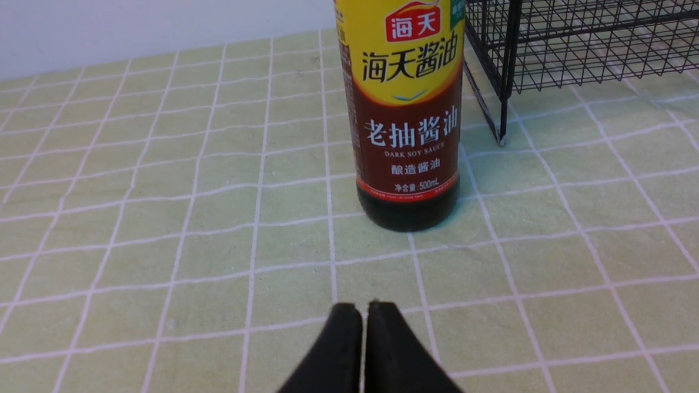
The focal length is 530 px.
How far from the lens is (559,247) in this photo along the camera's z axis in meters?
0.306

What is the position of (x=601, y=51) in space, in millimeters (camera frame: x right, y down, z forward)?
(218, -126, 465)

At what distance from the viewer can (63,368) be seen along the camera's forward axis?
278 millimetres

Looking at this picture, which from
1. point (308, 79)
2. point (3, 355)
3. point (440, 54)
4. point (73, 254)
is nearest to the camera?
point (440, 54)

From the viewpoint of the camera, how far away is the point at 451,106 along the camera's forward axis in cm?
27.7

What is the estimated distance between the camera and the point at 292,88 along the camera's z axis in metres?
0.477

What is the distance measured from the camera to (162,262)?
1.081 feet

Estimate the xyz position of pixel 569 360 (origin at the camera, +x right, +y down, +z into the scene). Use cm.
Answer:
(10.5, 7.9, 25.3)

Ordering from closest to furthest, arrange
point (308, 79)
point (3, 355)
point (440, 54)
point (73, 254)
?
point (440, 54), point (3, 355), point (73, 254), point (308, 79)

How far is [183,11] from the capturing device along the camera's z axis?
52.9 cm

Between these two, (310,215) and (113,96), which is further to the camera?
(113,96)

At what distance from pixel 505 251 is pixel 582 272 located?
4.2 centimetres

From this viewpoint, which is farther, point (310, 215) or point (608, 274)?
point (310, 215)

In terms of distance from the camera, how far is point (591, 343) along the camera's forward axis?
0.848ft

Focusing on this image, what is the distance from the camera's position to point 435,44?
244mm

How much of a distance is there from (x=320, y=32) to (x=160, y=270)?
33.1 centimetres

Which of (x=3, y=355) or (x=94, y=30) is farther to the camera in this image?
(x=94, y=30)

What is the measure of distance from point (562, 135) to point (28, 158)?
0.415m

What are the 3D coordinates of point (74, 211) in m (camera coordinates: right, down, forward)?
(-0.193, 0.011, 0.376)

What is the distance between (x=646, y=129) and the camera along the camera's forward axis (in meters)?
0.379

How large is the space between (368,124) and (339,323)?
0.188 meters

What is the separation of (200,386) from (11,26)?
1.434 feet

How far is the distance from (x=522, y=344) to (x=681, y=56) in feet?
1.016
